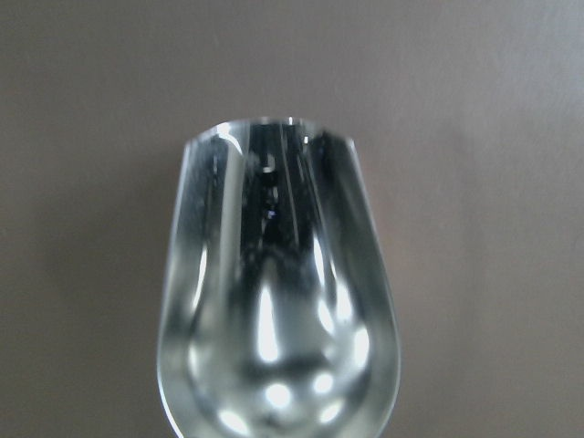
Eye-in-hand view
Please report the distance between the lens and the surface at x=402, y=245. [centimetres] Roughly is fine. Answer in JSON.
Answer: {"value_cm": 22}
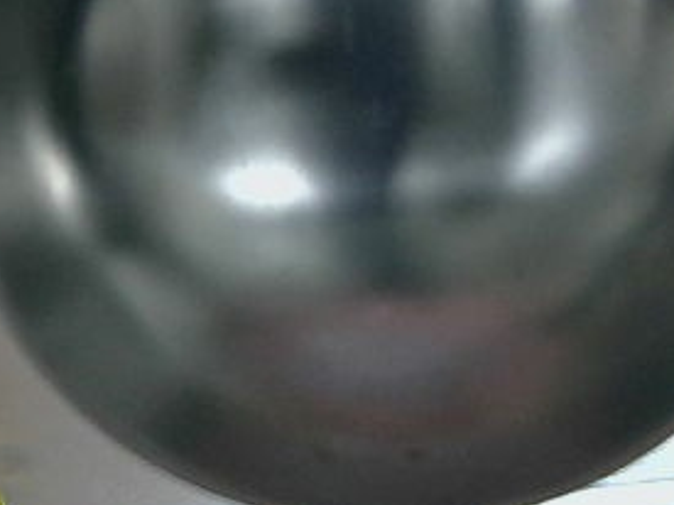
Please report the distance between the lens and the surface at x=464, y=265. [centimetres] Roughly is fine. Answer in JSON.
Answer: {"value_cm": 10}
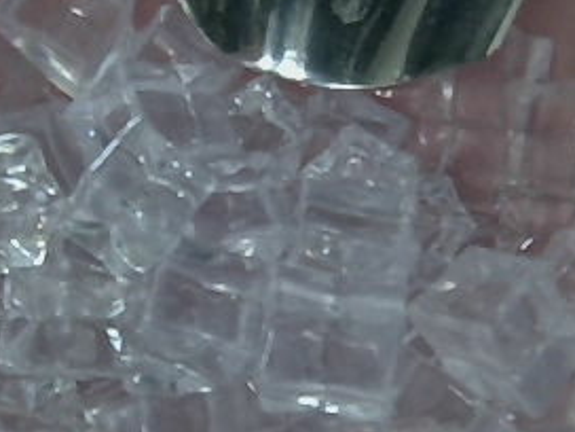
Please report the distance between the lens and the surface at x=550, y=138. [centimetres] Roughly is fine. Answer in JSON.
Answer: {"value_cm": 22}
